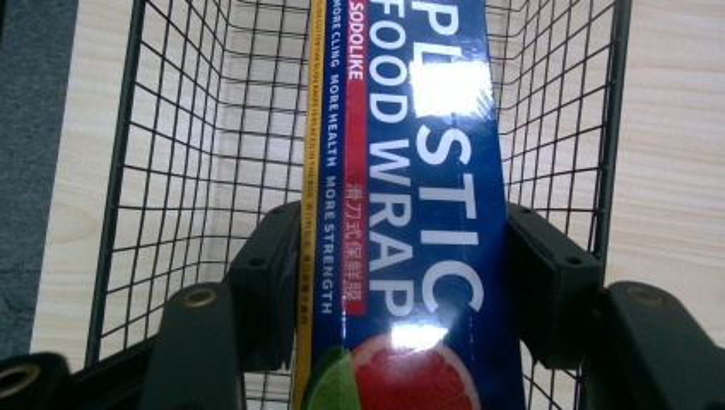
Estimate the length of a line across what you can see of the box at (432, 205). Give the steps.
Real span: about 4.3 cm
Endpoints: (303, 205), (503, 205)
Span in pixels = 503 - 303 = 200 px
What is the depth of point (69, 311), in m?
0.17
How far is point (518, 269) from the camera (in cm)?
7.9
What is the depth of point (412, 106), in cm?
8.4
